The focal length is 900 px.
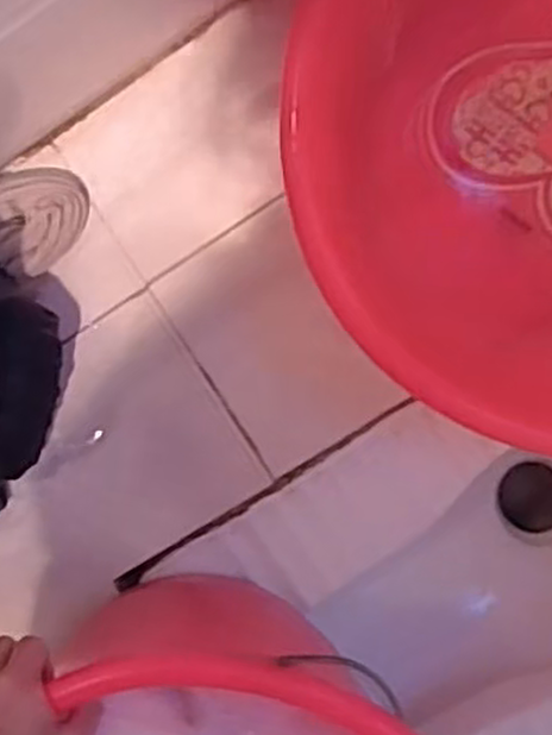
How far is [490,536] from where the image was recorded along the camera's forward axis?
3.350 feet

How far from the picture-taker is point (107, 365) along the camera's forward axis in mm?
801

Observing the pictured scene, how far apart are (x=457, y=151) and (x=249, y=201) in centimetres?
17.5

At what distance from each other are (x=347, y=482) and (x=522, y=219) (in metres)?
0.27

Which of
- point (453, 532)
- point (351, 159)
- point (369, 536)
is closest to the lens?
point (351, 159)

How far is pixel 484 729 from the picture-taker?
34.08 inches

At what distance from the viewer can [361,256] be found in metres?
0.76

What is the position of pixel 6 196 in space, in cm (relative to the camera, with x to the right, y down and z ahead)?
(-22.5, -14.4, 72.9)

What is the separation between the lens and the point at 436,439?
2.796 ft

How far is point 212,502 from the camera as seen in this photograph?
0.83m

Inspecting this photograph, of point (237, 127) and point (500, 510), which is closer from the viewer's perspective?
point (237, 127)

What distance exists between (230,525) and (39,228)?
0.32 meters

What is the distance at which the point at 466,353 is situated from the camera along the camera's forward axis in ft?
2.54

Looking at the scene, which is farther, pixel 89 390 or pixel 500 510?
pixel 500 510

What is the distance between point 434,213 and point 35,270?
33.8 centimetres

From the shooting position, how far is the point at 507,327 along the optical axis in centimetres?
78.9

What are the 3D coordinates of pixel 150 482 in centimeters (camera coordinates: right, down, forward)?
(-11.7, 10.6, 82.2)

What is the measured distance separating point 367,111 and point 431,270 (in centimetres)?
14.0

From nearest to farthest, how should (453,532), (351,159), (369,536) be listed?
(351,159) → (369,536) → (453,532)

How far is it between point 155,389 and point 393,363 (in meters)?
0.23

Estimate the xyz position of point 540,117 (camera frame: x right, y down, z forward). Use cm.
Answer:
(21.3, -20.6, 80.2)

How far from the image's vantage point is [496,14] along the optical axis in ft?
2.53

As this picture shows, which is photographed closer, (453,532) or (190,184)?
(190,184)
